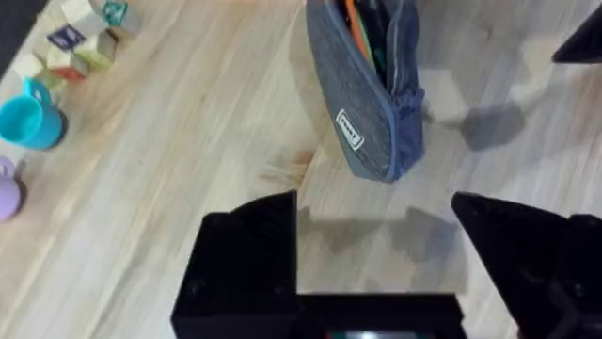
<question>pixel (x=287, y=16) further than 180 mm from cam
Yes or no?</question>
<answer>yes</answer>
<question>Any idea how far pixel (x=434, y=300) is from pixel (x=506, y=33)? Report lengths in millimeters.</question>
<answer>My estimate is 379 mm.</answer>
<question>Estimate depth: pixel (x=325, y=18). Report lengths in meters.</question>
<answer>Close to 0.307 m.</answer>
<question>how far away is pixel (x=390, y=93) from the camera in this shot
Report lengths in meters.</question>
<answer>0.279 m, roughly.</answer>
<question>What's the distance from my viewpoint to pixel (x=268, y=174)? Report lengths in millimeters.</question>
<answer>Approximately 369 mm.</answer>
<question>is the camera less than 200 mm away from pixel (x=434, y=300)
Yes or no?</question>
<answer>yes</answer>
